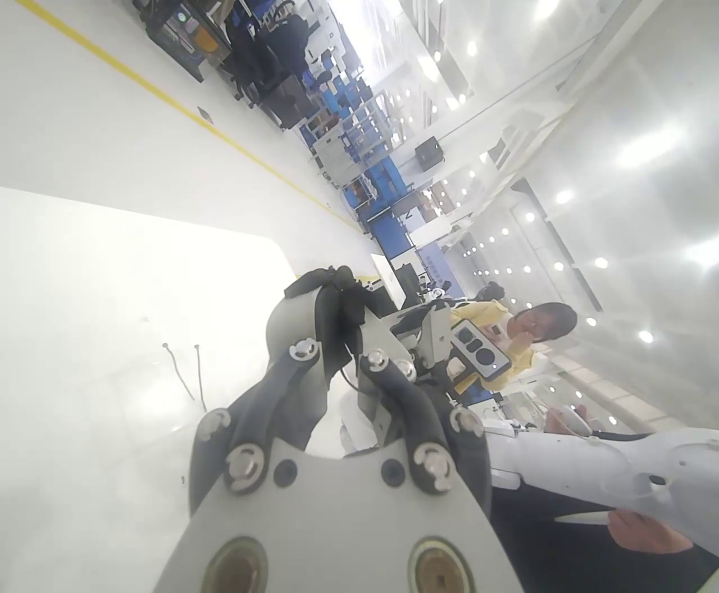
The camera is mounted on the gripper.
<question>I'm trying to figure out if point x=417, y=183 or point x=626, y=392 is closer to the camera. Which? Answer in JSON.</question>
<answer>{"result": "point x=417, y=183"}</answer>
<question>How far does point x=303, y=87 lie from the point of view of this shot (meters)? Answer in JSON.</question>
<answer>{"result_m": 3.87}</answer>
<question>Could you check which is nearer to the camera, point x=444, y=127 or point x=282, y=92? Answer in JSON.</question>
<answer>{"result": "point x=282, y=92"}</answer>
